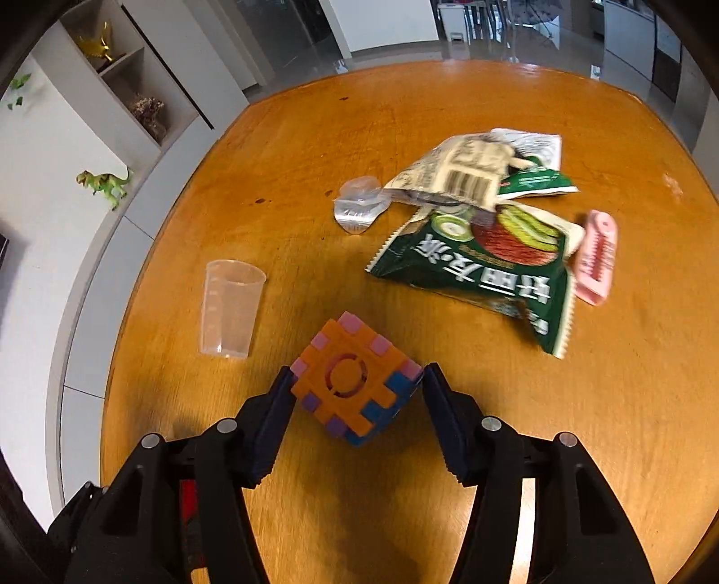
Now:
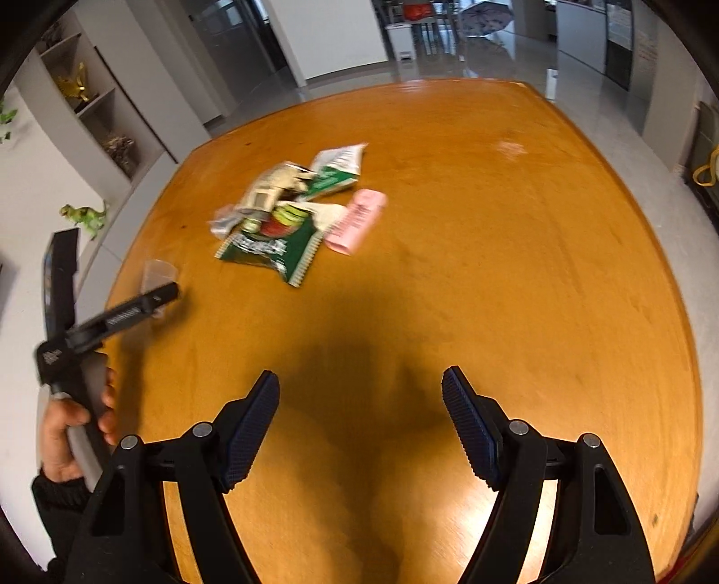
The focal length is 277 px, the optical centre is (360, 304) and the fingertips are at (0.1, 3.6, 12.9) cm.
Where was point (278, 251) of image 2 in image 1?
[539, 295]
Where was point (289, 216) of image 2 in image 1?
[530, 231]
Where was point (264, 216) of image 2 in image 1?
[481, 218]
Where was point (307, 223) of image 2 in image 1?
[560, 250]
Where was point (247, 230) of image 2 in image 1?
[449, 235]
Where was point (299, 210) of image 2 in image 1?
[542, 225]
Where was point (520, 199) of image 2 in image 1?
[712, 262]
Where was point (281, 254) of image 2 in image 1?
[543, 302]
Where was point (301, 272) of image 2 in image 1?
[566, 334]
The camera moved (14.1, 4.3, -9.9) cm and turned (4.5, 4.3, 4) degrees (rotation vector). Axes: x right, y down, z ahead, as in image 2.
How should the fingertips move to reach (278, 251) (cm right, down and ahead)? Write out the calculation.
Match in image 1: (539, 295)
Lens distortion: too large to triangulate
Depth ≈ 21.3 cm
Right of the camera ≈ -6.5 cm
Down from the camera ≈ -4.3 cm
From the fingertips = (right, down, depth) - fingertips = (-6.5, -4.3, 21.3) - (0.1, 3.6, 12.9) = (-6.6, -7.9, 8.4) cm
Would closing now pinch that exact spot? no
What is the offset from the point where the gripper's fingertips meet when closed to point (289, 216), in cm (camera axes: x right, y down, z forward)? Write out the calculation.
Match in image 1: (530, 231)
Lens distortion: too large to triangulate
Depth ≈ 23.2 cm
Right of the camera ≈ -6.3 cm
Down from the camera ≈ -7.9 cm
From the fingertips = (right, down, depth) - fingertips = (-6.3, -7.9, 23.2) - (0.1, 3.6, 12.9) = (-6.4, -11.5, 10.3) cm
Would closing now pinch that exact spot? no
